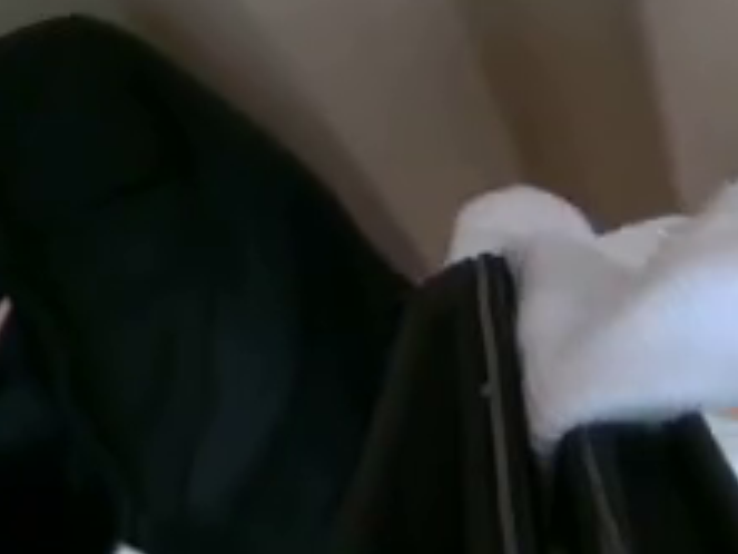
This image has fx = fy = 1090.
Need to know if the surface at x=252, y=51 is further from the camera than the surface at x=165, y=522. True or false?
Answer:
true
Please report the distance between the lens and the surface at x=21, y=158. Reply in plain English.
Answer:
Maybe 43 centimetres.
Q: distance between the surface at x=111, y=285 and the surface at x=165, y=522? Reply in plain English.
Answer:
11 centimetres
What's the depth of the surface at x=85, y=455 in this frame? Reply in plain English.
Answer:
Roughly 45 centimetres from the viewpoint.
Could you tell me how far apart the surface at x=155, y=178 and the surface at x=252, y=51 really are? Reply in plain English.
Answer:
The distance is about 13 centimetres.
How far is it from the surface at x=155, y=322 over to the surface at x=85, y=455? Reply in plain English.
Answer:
My estimate is 7 centimetres.
